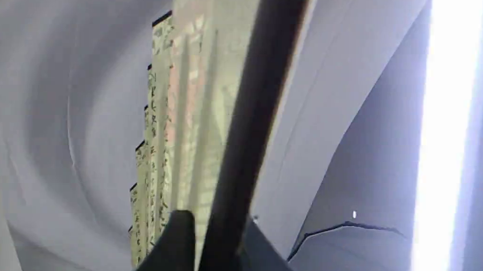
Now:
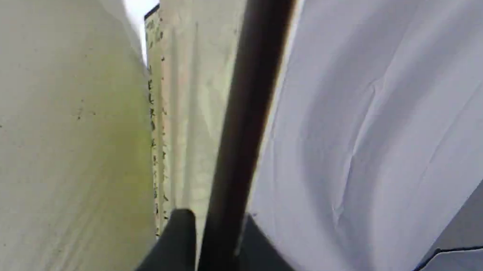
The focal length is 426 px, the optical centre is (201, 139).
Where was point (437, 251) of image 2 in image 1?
[306, 235]
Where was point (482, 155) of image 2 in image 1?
[324, 146]
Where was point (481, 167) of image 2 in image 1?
[325, 156]
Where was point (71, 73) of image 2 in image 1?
out of view
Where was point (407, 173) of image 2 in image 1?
[267, 171]
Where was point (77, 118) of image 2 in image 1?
out of view
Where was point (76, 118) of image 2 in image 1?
out of view
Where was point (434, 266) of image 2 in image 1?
[305, 250]
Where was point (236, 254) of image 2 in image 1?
on the gripper
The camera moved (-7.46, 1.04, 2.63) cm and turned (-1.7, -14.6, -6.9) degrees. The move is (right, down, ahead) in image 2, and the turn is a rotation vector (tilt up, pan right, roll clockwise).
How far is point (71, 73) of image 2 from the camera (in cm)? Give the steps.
Match in image 1: out of view, so can't triangulate
Depth by eye: about 22.9 cm
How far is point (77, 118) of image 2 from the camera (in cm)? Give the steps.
Match in image 1: out of view, so can't triangulate
Depth by eye: about 24.6 cm
